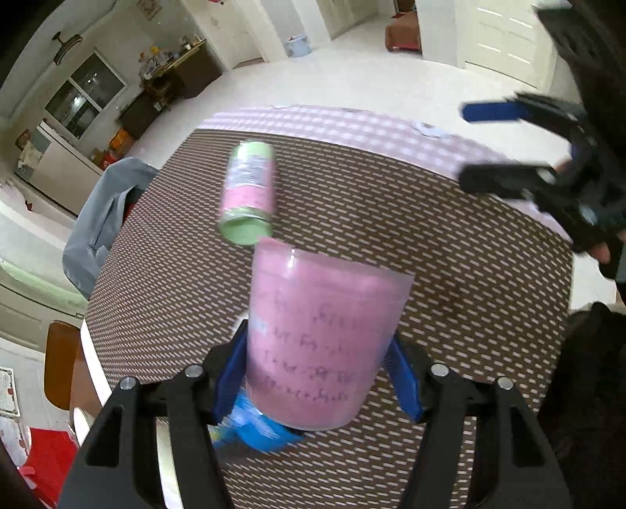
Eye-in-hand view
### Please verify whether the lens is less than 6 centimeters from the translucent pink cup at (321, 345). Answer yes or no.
no

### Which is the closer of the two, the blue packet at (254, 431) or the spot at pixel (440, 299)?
the blue packet at (254, 431)

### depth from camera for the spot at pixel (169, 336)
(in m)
0.29 meters

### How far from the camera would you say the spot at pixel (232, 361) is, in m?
0.08 meters

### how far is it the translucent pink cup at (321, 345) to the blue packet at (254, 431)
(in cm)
14 centimeters

